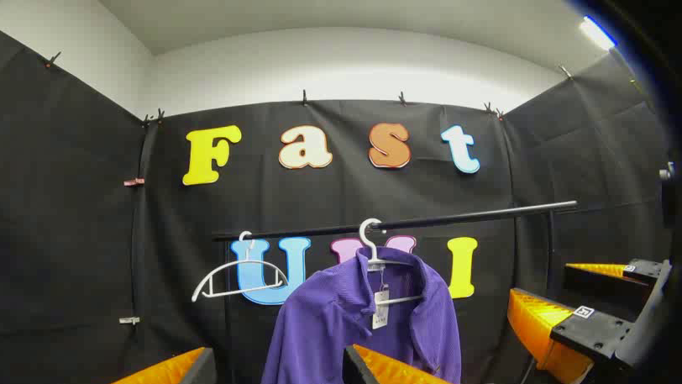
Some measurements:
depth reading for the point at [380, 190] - 113.9 cm
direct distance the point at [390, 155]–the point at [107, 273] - 134.3 cm
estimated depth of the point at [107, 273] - 70.2 cm
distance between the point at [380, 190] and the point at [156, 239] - 101.7 cm
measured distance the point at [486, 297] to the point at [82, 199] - 172.6 cm
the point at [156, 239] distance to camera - 95.7 cm
